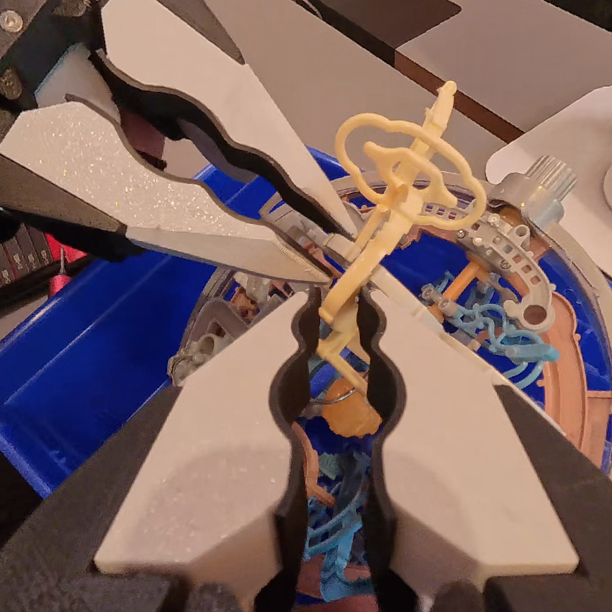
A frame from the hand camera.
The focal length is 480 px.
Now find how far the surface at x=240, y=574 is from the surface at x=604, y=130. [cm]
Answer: ~44.5 centimetres.
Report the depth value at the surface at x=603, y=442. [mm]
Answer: ~158 millimetres.
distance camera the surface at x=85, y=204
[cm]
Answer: ~14.7 centimetres.
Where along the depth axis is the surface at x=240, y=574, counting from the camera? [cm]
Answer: ~6.6 centimetres.
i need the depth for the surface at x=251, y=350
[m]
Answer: ~0.104 metres.
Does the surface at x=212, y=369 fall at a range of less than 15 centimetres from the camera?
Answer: Yes.
